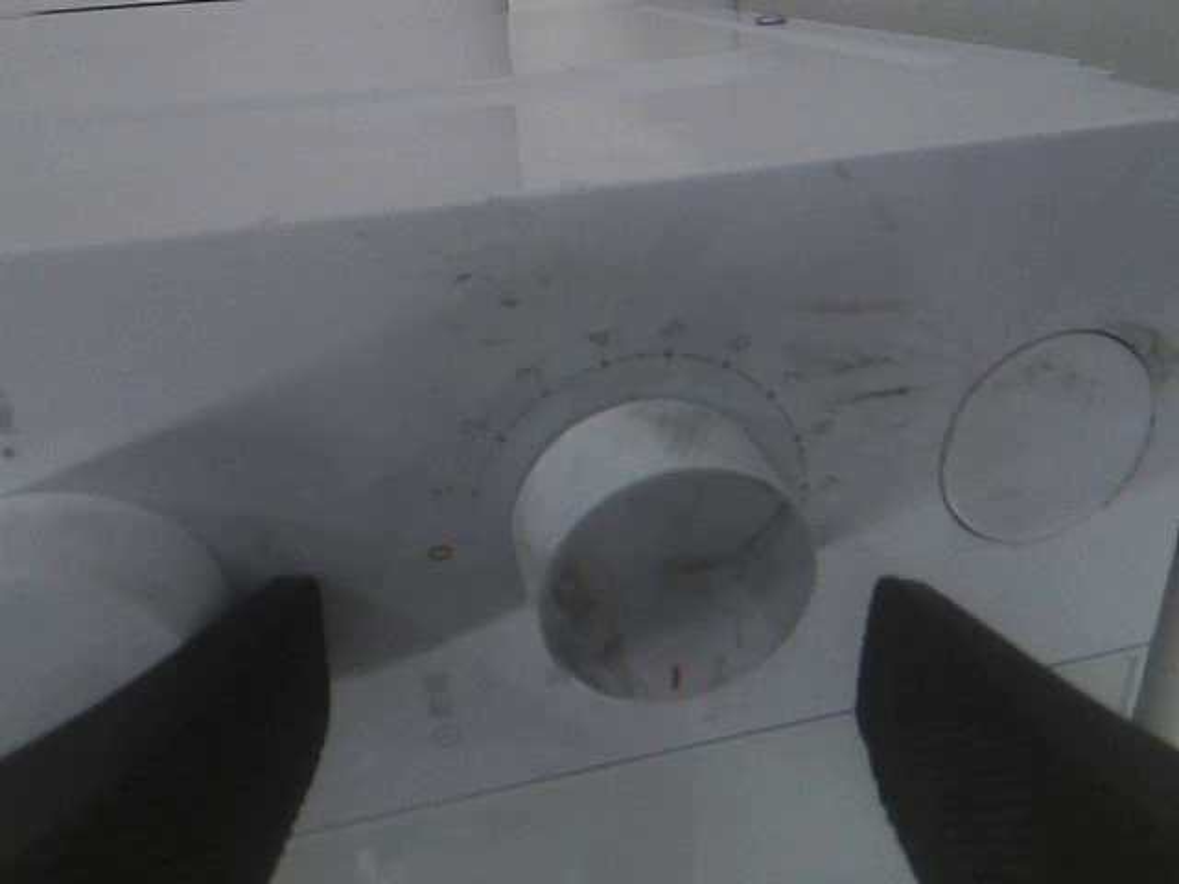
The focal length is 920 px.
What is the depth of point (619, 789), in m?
0.154
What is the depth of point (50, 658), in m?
0.101
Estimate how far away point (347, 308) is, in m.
0.108
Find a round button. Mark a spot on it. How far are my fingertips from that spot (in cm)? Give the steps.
Where the fingertips would meet: pixel (591, 645), depth ~ 12.0 cm
Round button: pixel (1050, 433), depth ~ 14.0 cm
Ahead = object depth - fingertip depth = 14.0 - 12.0 = 2.0 cm
Right of the fingertips ~ 6.9 cm
Down from the fingertips ~ -2.7 cm
Distance = sqrt(ahead**2 + right**2 + down**2) = sqrt(2.0**2 + 6.9**2 + (-2.7)**2) = 7.7 cm
